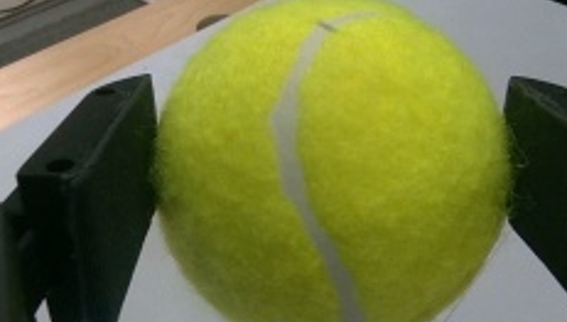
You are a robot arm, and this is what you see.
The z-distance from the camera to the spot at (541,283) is 29.1 centimeters.
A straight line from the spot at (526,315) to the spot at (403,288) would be 22.1 centimeters long.
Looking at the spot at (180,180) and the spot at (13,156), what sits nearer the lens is the spot at (180,180).
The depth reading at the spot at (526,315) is 27.5 centimeters.
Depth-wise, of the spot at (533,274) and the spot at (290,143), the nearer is the spot at (290,143).
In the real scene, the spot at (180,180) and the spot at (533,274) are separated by 26.1 centimeters, point to point.
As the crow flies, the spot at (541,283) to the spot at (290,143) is 25.9 centimeters.
